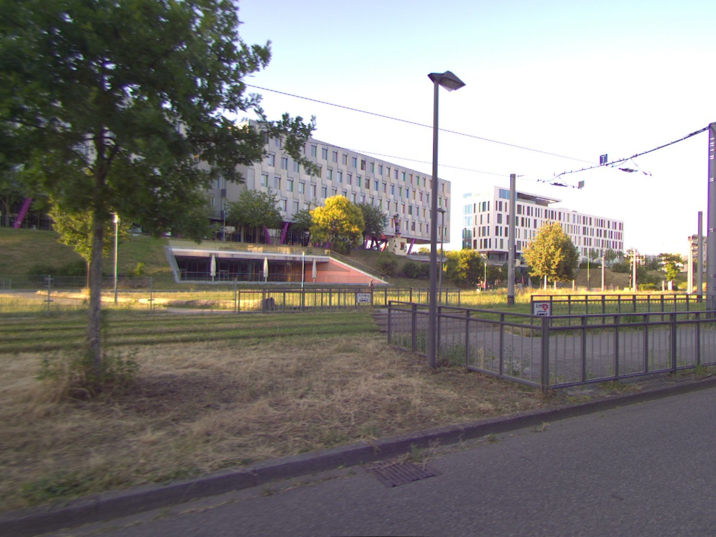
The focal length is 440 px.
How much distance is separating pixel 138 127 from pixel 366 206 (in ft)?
250

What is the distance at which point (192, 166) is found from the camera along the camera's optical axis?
188 inches

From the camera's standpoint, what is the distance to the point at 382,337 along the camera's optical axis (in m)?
9.22

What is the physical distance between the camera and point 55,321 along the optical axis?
1122cm

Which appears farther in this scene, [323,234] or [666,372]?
[323,234]

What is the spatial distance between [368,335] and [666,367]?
541 centimetres

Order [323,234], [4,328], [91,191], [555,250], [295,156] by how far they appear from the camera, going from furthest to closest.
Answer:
[323,234]
[555,250]
[4,328]
[295,156]
[91,191]

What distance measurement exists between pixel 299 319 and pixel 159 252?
157 feet

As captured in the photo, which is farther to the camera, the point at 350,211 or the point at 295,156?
the point at 350,211

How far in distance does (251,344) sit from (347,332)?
230cm

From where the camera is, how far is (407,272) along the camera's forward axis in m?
69.8

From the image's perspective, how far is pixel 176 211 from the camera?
6.03 metres

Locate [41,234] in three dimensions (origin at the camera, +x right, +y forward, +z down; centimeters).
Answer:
(-3522, 5151, -360)

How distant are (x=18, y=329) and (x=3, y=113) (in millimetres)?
7362

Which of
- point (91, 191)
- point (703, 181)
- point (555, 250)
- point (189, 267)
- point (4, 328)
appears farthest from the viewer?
point (189, 267)

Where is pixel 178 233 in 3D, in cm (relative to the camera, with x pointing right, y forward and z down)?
(-234, 593, -43)

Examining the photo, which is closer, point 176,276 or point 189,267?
point 176,276

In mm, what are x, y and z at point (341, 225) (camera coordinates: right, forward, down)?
(-2544, 68325, -6408)

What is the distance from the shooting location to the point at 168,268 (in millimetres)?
51547

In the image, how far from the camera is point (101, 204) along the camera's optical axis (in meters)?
4.97

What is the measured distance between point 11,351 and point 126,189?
4106mm

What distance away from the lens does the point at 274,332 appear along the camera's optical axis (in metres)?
9.67

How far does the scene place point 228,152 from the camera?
17.6 feet
